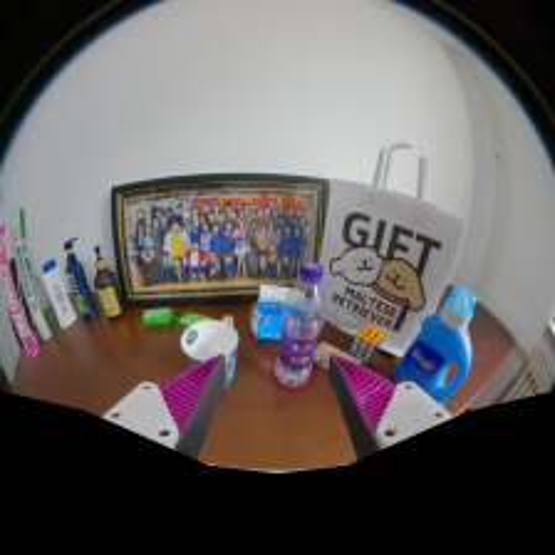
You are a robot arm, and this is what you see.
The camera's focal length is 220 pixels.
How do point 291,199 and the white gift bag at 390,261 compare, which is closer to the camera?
The white gift bag at 390,261 is the nearer one.
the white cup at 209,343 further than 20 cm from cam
Yes
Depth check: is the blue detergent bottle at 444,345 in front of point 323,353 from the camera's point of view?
Yes
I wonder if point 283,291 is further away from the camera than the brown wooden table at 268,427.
Yes
